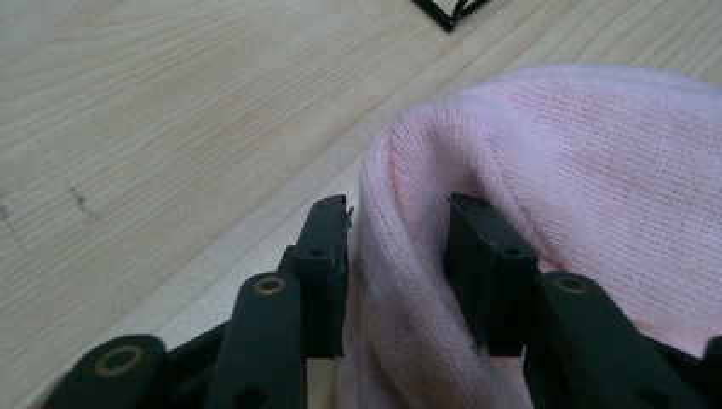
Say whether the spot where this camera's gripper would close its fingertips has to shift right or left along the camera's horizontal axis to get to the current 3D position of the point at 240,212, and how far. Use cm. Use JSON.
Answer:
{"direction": "left", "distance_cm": 5.1}

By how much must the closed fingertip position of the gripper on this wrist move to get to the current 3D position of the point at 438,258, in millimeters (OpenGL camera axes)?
(11, -7, 14)

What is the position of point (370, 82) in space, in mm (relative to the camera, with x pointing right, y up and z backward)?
(3, 49, -147)

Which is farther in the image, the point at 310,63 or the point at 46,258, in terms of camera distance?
the point at 310,63

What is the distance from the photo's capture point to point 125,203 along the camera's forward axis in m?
0.126

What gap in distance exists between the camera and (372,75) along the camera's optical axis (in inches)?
5.83

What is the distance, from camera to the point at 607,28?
0.164 m

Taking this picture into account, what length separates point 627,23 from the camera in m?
0.166

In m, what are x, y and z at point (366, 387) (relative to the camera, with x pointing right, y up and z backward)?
(0.001, -0.047, -0.094)

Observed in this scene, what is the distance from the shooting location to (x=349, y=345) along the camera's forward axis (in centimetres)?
9.6

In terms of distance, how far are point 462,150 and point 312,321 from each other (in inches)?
2.22

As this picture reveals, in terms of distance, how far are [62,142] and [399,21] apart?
0.138 metres

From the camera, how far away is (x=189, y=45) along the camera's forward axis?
147mm

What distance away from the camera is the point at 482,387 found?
8.1cm

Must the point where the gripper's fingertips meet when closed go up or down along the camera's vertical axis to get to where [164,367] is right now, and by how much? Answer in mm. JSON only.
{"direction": "down", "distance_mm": 17}

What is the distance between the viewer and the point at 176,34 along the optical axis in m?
0.148

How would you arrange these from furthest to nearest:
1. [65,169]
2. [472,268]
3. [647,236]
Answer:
1. [65,169]
2. [647,236]
3. [472,268]

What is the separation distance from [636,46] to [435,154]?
0.132 metres

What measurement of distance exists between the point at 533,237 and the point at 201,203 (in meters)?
0.106

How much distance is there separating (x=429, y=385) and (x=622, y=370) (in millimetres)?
47

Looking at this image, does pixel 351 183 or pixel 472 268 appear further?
pixel 351 183

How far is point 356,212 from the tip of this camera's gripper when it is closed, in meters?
0.021

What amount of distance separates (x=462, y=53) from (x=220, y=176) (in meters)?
0.109

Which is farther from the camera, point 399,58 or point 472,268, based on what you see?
point 399,58

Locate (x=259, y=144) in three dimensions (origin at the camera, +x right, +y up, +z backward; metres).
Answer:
(-0.038, 0.022, -0.136)

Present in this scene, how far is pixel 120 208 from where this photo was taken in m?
0.125

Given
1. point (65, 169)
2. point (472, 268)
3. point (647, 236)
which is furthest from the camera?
point (65, 169)
